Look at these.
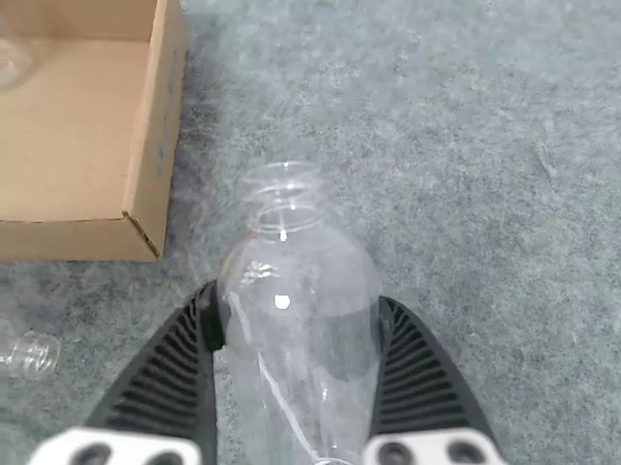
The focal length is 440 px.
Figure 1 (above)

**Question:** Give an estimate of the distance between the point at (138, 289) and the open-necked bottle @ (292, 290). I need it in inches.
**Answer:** around 5.3 inches

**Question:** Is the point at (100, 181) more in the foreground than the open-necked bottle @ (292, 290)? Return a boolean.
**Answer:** false

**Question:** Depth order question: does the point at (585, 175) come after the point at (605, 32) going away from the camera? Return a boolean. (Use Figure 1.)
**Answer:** false

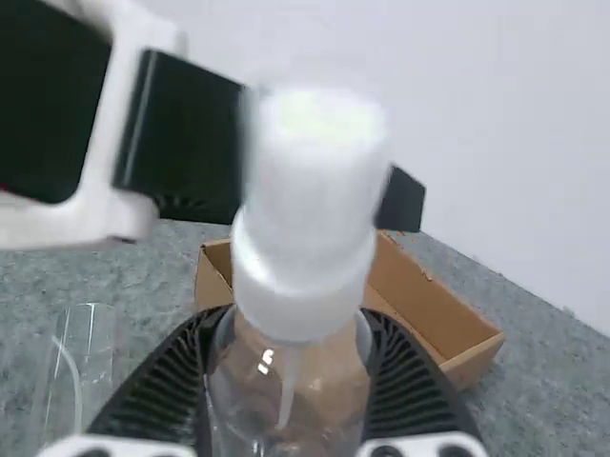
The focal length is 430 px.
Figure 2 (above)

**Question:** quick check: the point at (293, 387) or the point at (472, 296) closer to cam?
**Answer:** the point at (293, 387)

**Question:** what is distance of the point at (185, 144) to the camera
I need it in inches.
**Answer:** around 3.3 inches

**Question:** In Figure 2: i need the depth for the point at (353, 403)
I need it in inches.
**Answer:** around 4.1 inches

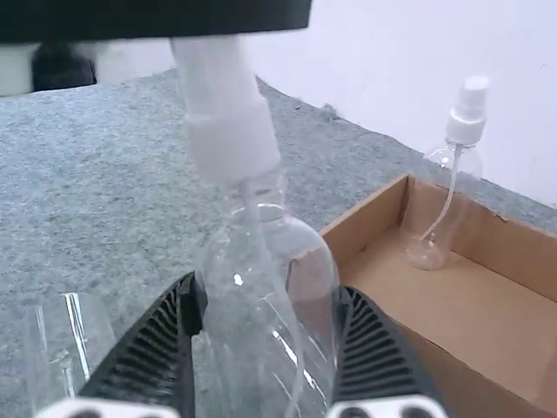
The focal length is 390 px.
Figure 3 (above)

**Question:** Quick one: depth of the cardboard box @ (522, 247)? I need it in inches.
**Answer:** around 12.7 inches

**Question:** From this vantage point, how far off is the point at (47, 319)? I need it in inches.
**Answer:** around 10.0 inches

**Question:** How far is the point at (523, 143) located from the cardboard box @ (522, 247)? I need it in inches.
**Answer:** around 8.0 inches

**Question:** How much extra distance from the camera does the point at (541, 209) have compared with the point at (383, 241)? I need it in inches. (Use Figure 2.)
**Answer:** around 2.3 inches

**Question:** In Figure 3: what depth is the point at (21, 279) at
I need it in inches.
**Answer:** around 10.8 inches

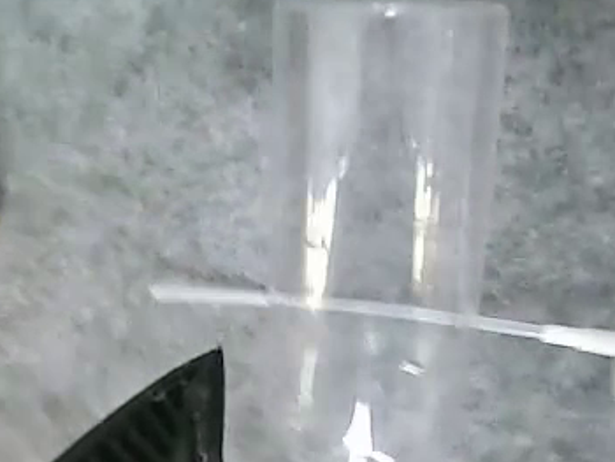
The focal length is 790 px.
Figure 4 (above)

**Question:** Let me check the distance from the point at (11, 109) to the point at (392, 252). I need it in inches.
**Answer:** around 3.6 inches

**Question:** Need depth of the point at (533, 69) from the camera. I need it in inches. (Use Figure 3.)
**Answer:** around 16.9 inches

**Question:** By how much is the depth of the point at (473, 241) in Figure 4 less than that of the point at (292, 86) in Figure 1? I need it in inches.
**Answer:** 4.6 inches

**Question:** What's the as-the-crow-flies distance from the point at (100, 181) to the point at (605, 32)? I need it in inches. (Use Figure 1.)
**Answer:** around 15.1 inches

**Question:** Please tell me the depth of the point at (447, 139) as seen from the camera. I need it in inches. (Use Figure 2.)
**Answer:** around 17.9 inches

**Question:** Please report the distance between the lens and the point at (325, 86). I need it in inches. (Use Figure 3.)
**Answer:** around 24.7 inches

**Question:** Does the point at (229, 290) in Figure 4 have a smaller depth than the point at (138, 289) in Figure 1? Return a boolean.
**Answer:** true

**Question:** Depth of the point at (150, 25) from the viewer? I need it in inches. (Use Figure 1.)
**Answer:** around 11.1 inches

